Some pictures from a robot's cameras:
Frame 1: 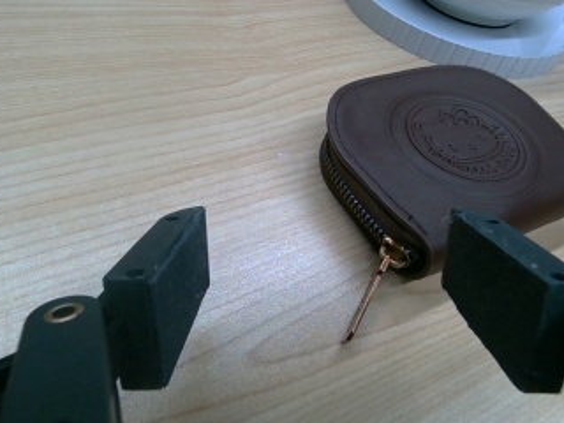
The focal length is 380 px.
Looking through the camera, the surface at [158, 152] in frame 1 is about 15.9cm away.
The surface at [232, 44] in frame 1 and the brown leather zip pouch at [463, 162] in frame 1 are 14.2cm apart.
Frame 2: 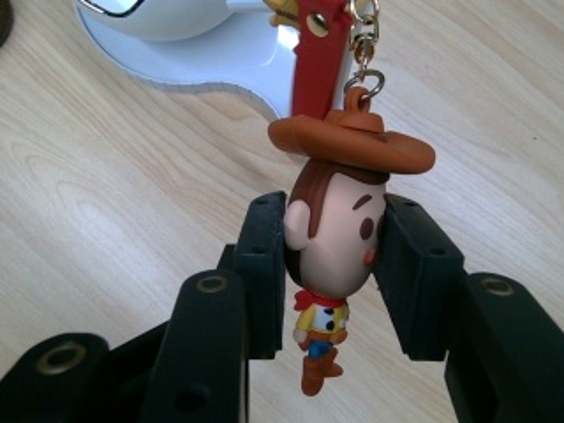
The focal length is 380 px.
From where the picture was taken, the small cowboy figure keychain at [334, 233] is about 8.7cm away.
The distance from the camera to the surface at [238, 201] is 27.6cm.
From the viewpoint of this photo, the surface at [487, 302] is 6.5cm away.
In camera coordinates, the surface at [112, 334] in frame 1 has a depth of 6.5cm.
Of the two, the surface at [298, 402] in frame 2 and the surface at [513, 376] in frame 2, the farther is the surface at [298, 402] in frame 2.
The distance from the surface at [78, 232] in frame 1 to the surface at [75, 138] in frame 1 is 4.6cm.
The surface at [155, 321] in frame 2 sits 27.1cm from the camera.
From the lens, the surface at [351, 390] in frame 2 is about 26.2cm away.
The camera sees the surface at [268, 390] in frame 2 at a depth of 26.5cm.
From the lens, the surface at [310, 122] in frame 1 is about 18.6cm away.
